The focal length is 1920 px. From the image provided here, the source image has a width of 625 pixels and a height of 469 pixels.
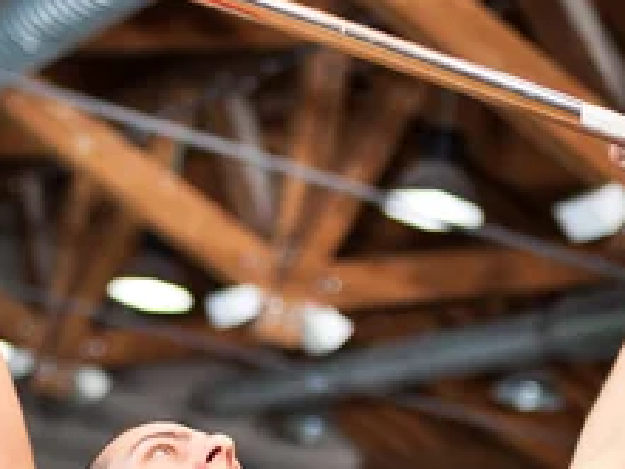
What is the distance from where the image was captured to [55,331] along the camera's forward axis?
1108cm

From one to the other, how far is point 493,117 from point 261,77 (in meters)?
1.43

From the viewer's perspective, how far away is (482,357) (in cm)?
978

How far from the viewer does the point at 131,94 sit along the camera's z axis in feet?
30.3

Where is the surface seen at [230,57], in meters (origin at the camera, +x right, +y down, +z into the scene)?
(-0.37, -0.79, 8.67)

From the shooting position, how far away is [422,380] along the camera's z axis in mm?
10399

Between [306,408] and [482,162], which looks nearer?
[482,162]

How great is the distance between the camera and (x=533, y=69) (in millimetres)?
6188

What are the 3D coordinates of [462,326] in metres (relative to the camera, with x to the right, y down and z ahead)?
(0.85, 0.52, 10.92)

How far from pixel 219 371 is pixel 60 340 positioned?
2.31 m

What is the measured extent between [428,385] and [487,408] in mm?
429

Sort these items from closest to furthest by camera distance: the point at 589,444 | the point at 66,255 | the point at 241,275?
the point at 589,444, the point at 241,275, the point at 66,255

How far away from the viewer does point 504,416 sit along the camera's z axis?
39.2 ft

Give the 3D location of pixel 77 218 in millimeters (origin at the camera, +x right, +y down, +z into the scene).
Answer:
(-1285, -87, 10460)

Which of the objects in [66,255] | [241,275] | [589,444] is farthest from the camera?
[66,255]

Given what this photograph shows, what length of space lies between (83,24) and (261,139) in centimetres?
373

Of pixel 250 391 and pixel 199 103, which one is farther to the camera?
pixel 250 391

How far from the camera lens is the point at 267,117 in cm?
1003

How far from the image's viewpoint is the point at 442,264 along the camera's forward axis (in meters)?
9.76

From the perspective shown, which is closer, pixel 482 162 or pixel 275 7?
pixel 275 7

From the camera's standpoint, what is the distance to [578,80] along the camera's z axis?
6.62 m

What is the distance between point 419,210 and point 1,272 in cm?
592

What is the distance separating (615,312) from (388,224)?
2.26 metres
